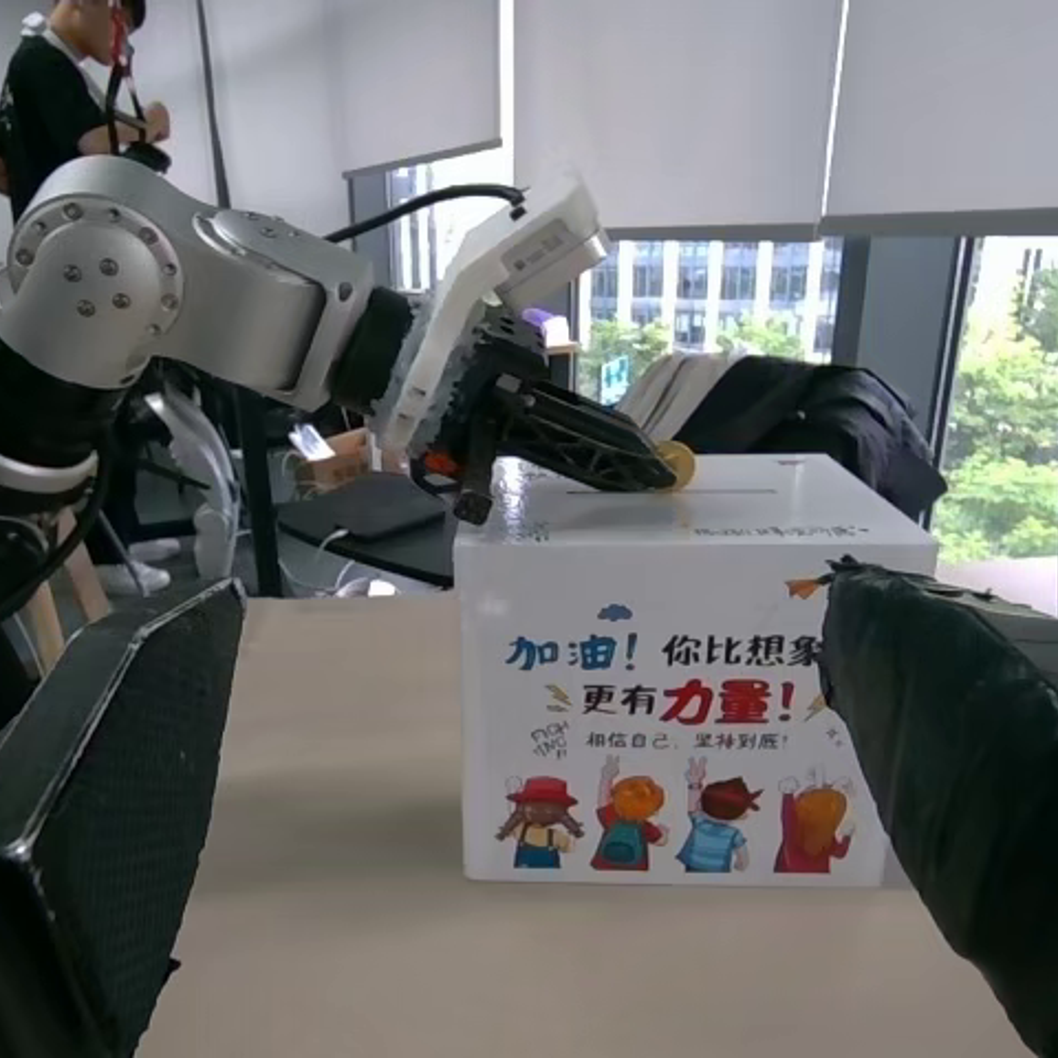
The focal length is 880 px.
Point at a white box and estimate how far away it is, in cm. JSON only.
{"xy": [640, 629], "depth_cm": 29.3}
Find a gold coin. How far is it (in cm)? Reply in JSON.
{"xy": [677, 457], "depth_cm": 33.3}
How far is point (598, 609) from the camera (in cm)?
29.5
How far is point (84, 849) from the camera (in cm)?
6.3
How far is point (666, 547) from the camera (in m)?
0.286
